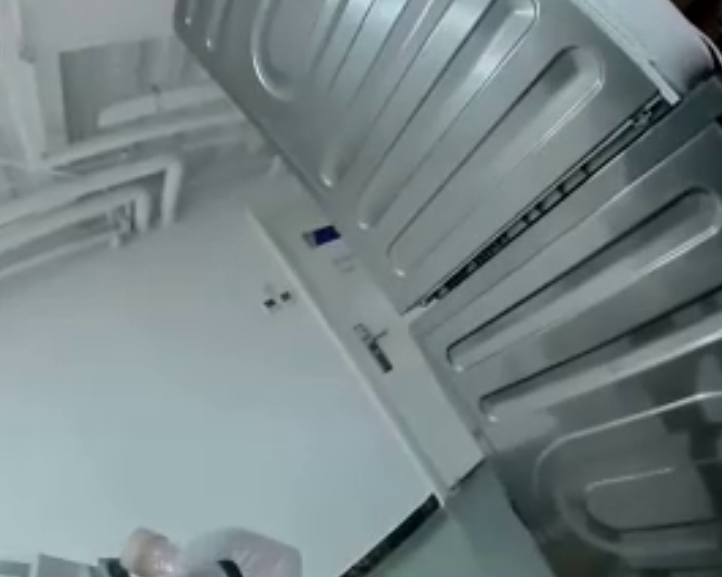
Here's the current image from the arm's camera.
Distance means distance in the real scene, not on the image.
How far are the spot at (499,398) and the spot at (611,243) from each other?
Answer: 0.28 metres
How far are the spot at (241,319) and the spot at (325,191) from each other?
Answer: 1.55 metres
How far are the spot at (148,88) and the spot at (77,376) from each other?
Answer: 1.34 metres
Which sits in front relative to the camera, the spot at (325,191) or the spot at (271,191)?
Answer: The spot at (325,191)
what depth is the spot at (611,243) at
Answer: 0.43 metres
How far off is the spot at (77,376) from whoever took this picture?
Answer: 1.57 metres
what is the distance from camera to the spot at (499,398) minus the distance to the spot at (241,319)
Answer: -1.52 metres
